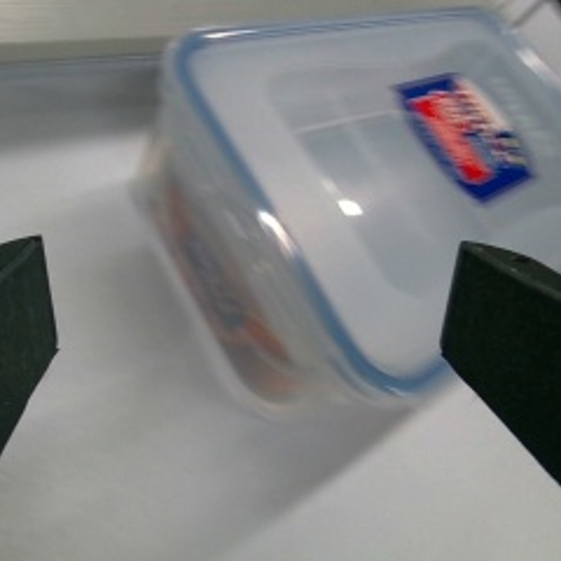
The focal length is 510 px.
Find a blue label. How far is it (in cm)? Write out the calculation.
Pixel: (463, 132)
Opposite edges: (423, 80), (509, 188)
Size in the image = sqrt((509 - 423)^2 + (188 - 80)^2) = 138 px
True size ≈ 4.9 cm
Depth = focal length * true size / size in the image = 510 * 4.9 / 138 = 18.1 cm
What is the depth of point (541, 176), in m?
0.187
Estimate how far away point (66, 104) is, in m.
0.207
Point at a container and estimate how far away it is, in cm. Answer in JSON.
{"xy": [368, 141], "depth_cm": 15.6}
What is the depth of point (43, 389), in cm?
15.7
